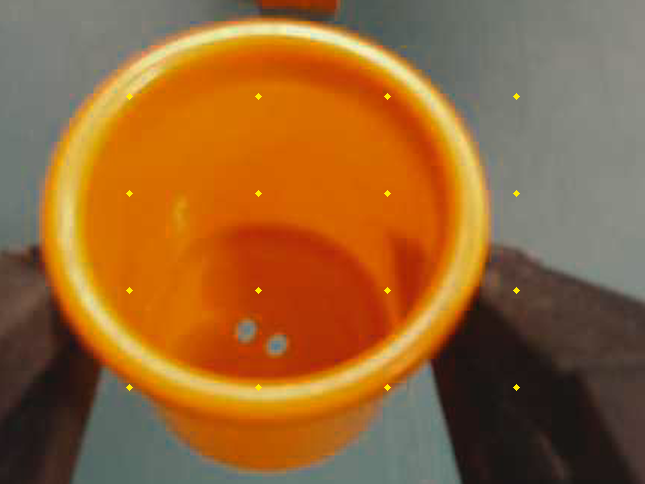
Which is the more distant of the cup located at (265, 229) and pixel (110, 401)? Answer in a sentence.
Checking the cup located at (265, 229) against pixel (110, 401), the farther from the camera turns out to be pixel (110, 401).
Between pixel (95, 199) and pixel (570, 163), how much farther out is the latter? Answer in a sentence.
The distance from the camera to pixel (570, 163) exceeds that to pixel (95, 199) by 5.3 in.
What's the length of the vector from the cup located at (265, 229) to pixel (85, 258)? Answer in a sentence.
The actual distance between the cup located at (265, 229) and pixel (85, 258) is close to 1.9 in.
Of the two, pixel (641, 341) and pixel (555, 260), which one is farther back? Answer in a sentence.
Seen from the camera, of pixel (641, 341) and pixel (555, 260) the further one is pixel (555, 260).
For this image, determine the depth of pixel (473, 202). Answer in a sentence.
The distance from the camera to pixel (473, 202) is 4.7 in.
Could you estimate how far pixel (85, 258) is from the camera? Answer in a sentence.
The estimated depth of pixel (85, 258) from the camera is 4.4 in.
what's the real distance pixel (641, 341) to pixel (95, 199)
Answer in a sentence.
Measured in 3D, the distance from pixel (641, 341) to pixel (95, 199) is 2.6 in.
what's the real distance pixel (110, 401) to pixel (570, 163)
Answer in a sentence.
Going straight from pixel (110, 401) to pixel (570, 163) covers 5.2 in.
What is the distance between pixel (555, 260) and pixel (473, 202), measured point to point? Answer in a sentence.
The direct distance between pixel (555, 260) and pixel (473, 202) works out to 5.0 in.
